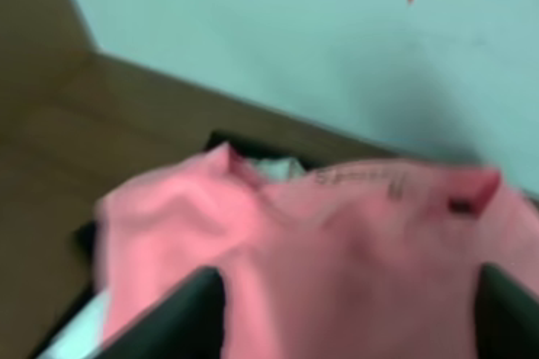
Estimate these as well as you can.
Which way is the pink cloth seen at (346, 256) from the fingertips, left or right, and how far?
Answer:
Probably 0.4 centimeters to the right.
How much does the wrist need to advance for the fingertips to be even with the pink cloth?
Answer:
Roughly 12.7 centimeters.
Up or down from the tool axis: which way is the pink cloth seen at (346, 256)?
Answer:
Shift down.
